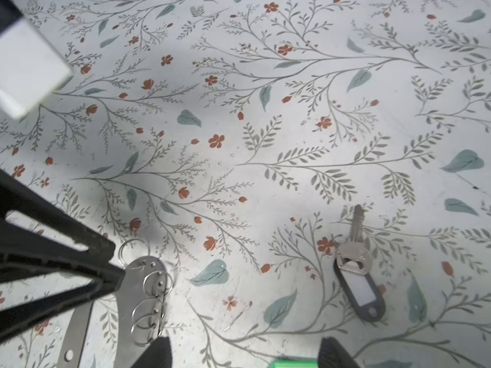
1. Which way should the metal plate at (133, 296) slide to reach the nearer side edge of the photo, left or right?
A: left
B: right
A
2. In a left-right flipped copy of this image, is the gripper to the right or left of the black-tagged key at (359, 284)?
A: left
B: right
B
